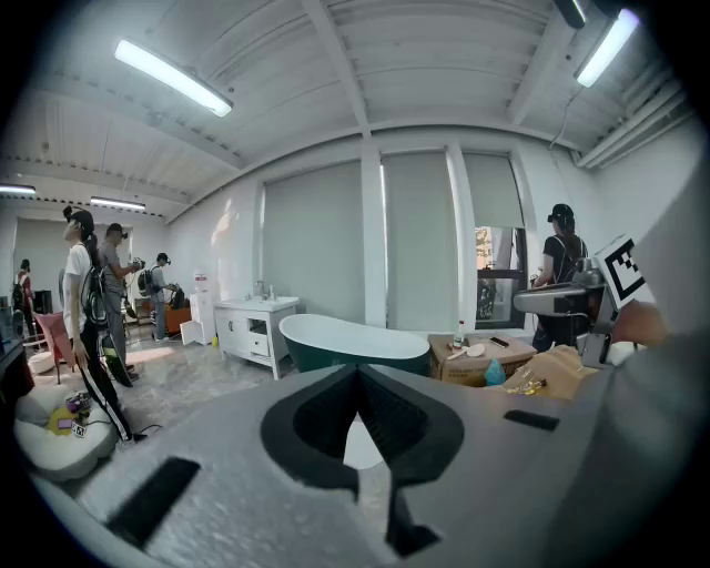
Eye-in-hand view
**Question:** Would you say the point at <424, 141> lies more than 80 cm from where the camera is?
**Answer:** Yes

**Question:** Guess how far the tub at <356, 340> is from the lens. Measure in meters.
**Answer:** Somewhere near 1.647 m.

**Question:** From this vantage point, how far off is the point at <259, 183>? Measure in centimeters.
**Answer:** It's roughly 211.0 cm from the lens.

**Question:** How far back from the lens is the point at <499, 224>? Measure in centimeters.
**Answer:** Roughly 146.0 cm from the viewpoint.

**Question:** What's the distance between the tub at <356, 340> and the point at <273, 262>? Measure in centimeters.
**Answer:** That's roughly 155.8 cm.

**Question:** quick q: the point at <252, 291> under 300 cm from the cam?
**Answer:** Yes

